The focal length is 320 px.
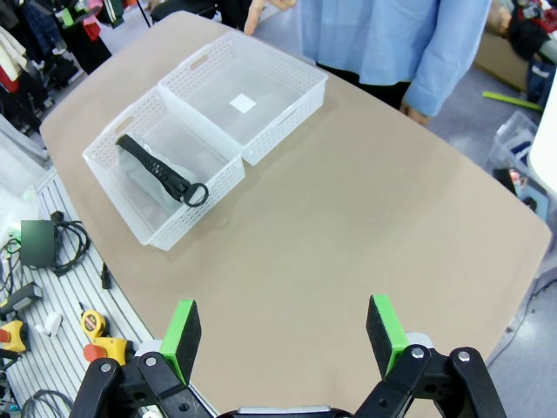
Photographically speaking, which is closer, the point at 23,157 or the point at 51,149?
the point at 51,149

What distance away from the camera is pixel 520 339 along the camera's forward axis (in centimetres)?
108.4

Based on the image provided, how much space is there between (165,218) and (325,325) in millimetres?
331

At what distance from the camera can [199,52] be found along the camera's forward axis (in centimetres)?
61.9

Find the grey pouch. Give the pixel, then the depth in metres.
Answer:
(157, 173), 0.472 metres

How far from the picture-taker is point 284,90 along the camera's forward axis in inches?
24.61

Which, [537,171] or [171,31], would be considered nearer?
[537,171]

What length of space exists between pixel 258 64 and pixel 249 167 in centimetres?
26.3

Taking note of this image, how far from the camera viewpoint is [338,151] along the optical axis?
54.7 centimetres

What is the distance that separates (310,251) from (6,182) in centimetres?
201.4

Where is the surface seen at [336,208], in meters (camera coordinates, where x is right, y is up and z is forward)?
(0.093, 0.011, 0.505)

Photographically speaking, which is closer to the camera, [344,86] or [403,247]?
[403,247]

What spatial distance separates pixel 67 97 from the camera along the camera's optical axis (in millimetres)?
780

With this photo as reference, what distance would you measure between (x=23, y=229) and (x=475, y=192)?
1.101 metres

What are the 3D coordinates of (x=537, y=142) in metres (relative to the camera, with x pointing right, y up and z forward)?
(0.551, 0.156, 0.498)

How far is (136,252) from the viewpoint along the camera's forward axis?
529 mm

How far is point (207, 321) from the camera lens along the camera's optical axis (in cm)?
46.2

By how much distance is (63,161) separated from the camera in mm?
664
